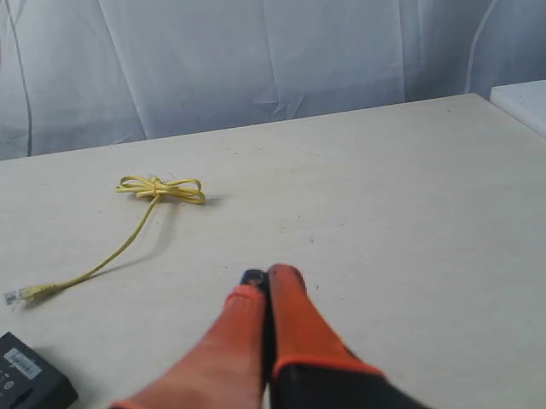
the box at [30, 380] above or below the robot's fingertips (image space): Below.
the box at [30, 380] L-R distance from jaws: Left 7 inches.
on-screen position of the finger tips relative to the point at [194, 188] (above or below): Below.
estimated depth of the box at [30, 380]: 12 inches.
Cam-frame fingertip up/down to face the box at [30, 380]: Down.
